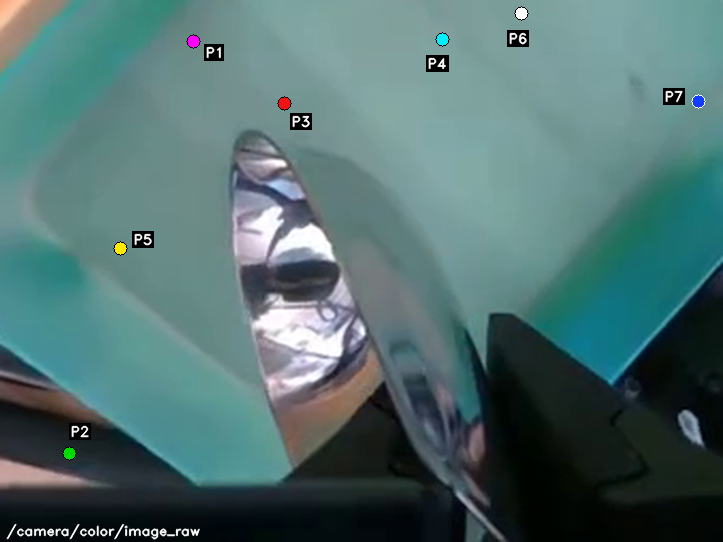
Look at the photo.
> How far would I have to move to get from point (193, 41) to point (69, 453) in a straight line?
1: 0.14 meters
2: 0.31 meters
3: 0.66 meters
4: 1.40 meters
1
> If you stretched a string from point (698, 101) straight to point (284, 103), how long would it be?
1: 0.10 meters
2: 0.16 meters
2
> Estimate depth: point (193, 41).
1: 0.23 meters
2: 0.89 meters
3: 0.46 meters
1
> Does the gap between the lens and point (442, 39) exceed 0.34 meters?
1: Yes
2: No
2
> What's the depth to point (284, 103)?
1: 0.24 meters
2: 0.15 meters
1
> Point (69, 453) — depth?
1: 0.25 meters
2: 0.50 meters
1
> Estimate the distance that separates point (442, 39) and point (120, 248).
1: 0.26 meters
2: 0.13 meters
2
